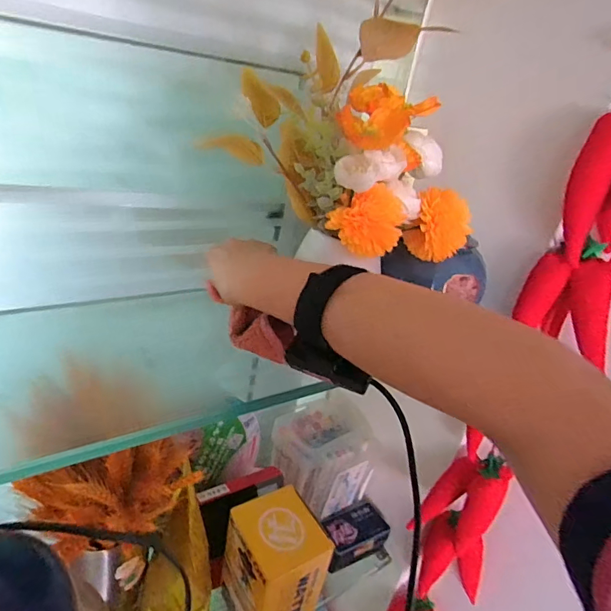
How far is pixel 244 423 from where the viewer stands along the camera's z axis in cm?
67.6

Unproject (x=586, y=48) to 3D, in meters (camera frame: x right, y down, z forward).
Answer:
(0.260, -0.246, 0.443)

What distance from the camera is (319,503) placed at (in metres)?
0.67

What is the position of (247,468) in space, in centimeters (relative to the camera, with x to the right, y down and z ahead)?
(-9.9, 25.4, 67.5)

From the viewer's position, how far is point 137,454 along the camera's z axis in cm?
43.6

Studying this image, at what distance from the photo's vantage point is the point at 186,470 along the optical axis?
0.47 meters

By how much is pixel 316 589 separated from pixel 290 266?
44.2 cm

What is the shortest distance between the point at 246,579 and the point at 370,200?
1.515ft

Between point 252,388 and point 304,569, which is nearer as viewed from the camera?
point 304,569

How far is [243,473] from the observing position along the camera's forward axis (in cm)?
67.1

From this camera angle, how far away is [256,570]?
49.7cm

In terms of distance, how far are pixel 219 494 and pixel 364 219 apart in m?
0.44

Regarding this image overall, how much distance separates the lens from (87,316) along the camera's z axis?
0.46 m

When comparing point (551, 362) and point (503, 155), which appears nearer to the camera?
point (551, 362)

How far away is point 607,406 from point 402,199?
0.23m

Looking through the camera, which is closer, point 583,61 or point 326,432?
point 583,61

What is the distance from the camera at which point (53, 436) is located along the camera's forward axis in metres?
0.41

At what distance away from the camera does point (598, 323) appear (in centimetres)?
48.5

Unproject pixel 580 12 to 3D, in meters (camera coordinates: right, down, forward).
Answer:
(0.253, -0.278, 0.438)

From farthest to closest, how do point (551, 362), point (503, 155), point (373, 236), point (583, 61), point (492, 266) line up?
point (492, 266) > point (503, 155) > point (583, 61) > point (373, 236) > point (551, 362)

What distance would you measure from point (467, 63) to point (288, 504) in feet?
1.91

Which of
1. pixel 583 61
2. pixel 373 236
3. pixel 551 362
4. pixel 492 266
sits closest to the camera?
pixel 551 362

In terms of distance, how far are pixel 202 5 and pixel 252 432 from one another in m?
0.58
